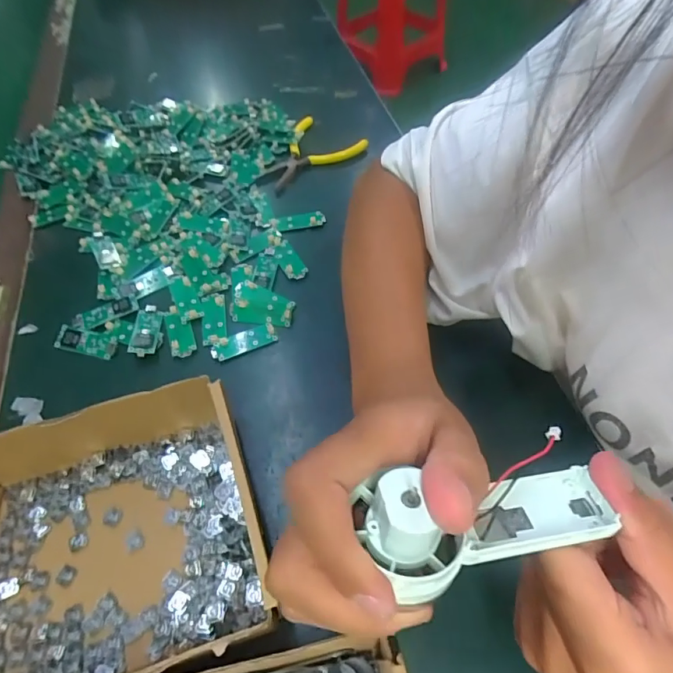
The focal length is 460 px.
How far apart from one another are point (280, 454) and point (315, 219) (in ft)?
0.757

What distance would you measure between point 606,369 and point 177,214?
376 millimetres

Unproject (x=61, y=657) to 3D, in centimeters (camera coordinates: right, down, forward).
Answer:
(-14.5, 16.9, 24.2)

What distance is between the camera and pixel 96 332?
36.6 centimetres

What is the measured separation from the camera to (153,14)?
1103 millimetres

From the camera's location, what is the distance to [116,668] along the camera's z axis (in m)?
0.238

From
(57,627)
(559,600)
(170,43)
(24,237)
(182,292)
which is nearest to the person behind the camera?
(559,600)

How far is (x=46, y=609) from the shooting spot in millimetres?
256

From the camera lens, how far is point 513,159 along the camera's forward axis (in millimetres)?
266

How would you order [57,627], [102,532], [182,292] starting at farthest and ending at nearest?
[182,292] → [102,532] → [57,627]

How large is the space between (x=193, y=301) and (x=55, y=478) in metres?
0.161

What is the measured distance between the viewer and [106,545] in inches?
10.83

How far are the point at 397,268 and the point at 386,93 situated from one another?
1.926 metres

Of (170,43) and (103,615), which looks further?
(170,43)

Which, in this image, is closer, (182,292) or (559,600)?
(559,600)

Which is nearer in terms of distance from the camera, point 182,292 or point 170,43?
point 182,292

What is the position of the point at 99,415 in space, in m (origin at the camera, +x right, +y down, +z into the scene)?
(-0.143, 0.048, 0.278)

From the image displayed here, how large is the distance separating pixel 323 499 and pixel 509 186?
0.724 feet

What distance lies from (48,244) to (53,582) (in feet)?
1.008

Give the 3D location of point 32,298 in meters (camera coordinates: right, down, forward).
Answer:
(-0.261, -0.033, 0.395)

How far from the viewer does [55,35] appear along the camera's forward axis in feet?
2.203

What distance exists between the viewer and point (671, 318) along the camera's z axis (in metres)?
0.220

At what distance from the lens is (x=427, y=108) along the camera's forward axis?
87.85 inches
